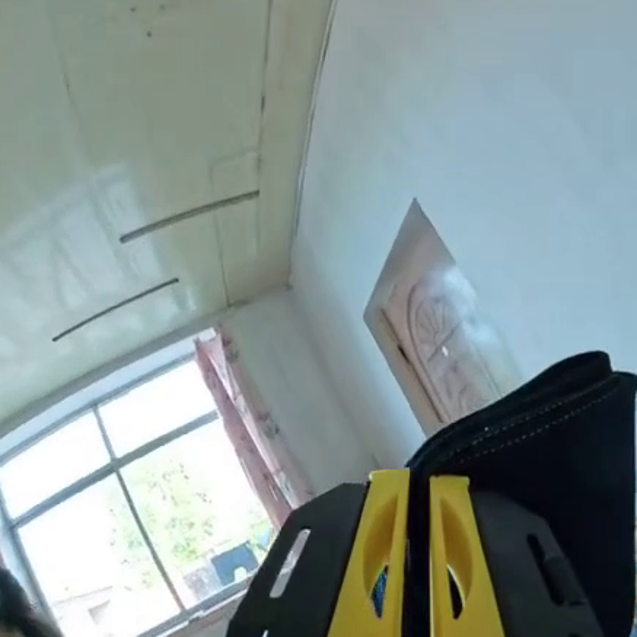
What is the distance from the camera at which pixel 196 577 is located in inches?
123.64

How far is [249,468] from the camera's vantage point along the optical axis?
3.342 meters

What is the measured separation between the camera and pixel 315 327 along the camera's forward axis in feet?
12.106

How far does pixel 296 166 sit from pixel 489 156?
68.26 inches

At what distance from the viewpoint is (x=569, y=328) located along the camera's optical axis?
45.21 inches

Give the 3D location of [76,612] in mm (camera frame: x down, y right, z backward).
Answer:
(2352, -2436, -2885)

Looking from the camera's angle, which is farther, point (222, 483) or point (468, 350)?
point (222, 483)

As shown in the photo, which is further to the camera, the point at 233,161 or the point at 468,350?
the point at 233,161

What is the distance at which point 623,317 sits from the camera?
0.945 meters

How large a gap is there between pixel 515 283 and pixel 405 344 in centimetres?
114.8

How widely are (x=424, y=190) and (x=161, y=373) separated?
3.188 m

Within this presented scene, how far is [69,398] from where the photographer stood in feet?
12.142

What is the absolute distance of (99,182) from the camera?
2224 mm

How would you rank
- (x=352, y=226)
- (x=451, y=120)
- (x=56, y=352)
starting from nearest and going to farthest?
(x=451, y=120), (x=352, y=226), (x=56, y=352)

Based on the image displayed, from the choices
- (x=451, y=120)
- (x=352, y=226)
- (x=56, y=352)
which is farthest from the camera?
(x=56, y=352)

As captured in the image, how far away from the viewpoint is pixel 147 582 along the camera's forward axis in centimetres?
307.3

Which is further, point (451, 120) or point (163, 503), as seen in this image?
point (163, 503)

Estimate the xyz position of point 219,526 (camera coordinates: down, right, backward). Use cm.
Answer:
(175.4, -95.9, -335.4)

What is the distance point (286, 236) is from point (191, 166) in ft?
3.761

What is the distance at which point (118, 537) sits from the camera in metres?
3.261

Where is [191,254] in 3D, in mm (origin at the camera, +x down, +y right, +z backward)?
(-510, -937, -3168)

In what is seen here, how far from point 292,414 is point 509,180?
274.9cm

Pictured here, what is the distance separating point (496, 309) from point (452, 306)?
383mm
